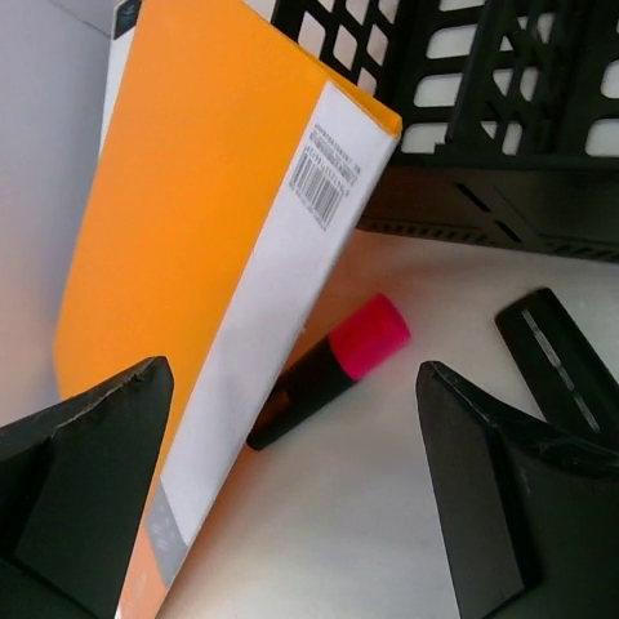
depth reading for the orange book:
20.2 cm
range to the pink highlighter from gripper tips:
8.4 cm
